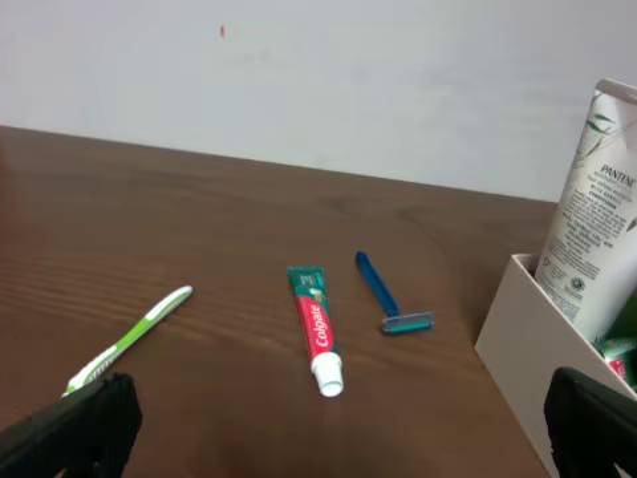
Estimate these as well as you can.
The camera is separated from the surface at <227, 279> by 0.395 meters.
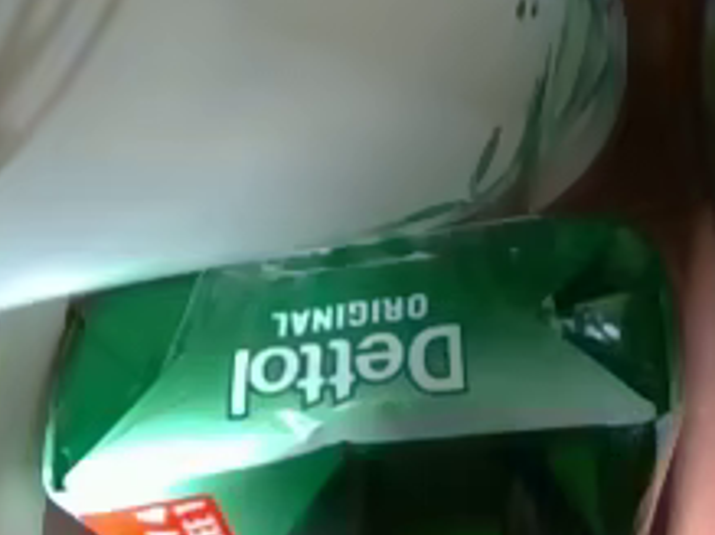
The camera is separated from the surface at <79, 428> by 0.098 meters.
